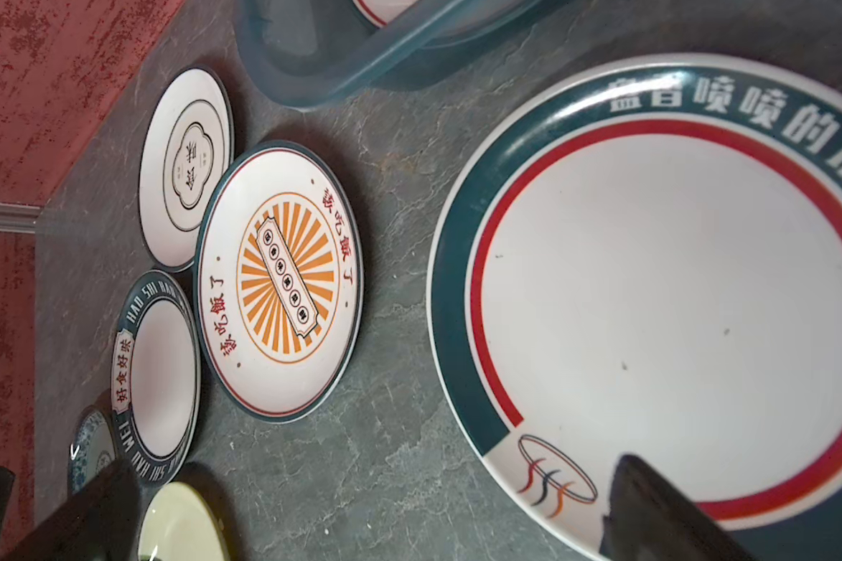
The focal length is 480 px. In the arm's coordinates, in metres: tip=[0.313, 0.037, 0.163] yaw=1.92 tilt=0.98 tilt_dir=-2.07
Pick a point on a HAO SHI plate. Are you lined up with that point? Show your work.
HAO SHI plate: at (160, 371)
Going straight down, the gripper lands at: (611, 399)
Error right in the picture ≈ -0.408 m
Error up in the picture ≈ -0.012 m (as if seen from straight overhead; perspective puts the point's pixel above the landing spot)
Picture right, in the arm's axes = (cos(yaw), sin(yaw)) = (cos(1.92), sin(1.92)) = (-0.342, 0.940)
Picture up, in the arm's axes = (-sin(yaw), cos(yaw)) = (-0.940, -0.342)
Move = error right × picture right + error up × picture up = -0.408 × (-0.342, 0.940) + (-0.012) × (-0.940, -0.342) = (0.151, -0.379) m
Goal = tip + move = (0.313, 0.037) + (0.151, -0.379) = (0.464, -0.342) m
Length of the move = √(0.151² + (-0.379)²) = 0.408 m
Lined up (within 0.02 m)? 0.408 ≥ 0.02, so no
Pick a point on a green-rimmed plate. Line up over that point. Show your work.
Green-rimmed plate: at (677, 318)
Going straight down, the gripper lands at: (611, 399)
Error right in the picture ≈ 0.028 m
Error up in the picture ≈ 0.030 m
Picture right, in the arm's axes = (cos(yaw), sin(yaw)) = (cos(1.92), sin(1.92)) = (-0.342, 0.940)
Picture up, in the arm's axes = (-sin(yaw), cos(yaw)) = (-0.940, -0.342)
Move = error right × picture right + error up × picture up = 0.028 × (-0.342, 0.940) + 0.030 × (-0.940, -0.342) = (-0.038, 0.016) m
Goal = tip + move = (0.313, 0.037) + (-0.038, 0.016) = (0.275, 0.053) m
Length of the move = √((-0.038)² + 0.016²) = 0.041 m
Lined up before the move (within 0.02 m)? 0.041 ≥ 0.02, so no
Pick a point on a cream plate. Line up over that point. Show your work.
Cream plate: at (192, 557)
Going straight down, the gripper lands at: (611, 399)
Error right in the picture ≈ -0.337 m
Error up in the picture ≈ -0.147 m
Picture right, in the arm's axes = (cos(yaw), sin(yaw)) = (cos(1.92), sin(1.92)) = (-0.342, 0.940)
Picture up, in the arm's axes = (-sin(yaw), cos(yaw)) = (-0.940, -0.342)
Move = error right × picture right + error up × picture up = -0.337 × (-0.342, 0.940) + (-0.147) × (-0.940, -0.342) = (0.253, -0.267) m
Goal = tip + move = (0.313, 0.037) + (0.253, -0.267) = (0.566, -0.230) m
Length of the move = √(0.253² + (-0.267)²) = 0.368 m
Lined up before the move (within 0.02 m)? 0.368 ≥ 0.02, so no
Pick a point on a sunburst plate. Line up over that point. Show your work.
Sunburst plate: at (282, 281)
Going straight down, the gripper lands at: (611, 399)
Error right in the picture ≈ -0.212 m
Error up in the picture ≈ 0.057 m
Picture right, in the arm's axes = (cos(yaw), sin(yaw)) = (cos(1.92), sin(1.92)) = (-0.342, 0.940)
Picture up, in the arm's axes = (-sin(yaw), cos(yaw)) = (-0.940, -0.342)
Move = error right × picture right + error up × picture up = -0.212 × (-0.342, 0.940) + 0.057 × (-0.940, -0.342) = (0.019, -0.219) m
Goal = tip + move = (0.313, 0.037) + (0.019, -0.219) = (0.332, -0.182) m
Length of the move = √(0.019² + (-0.219)²) = 0.220 m
Lined up before the move (within 0.02 m)? 0.220 ≥ 0.02, so no
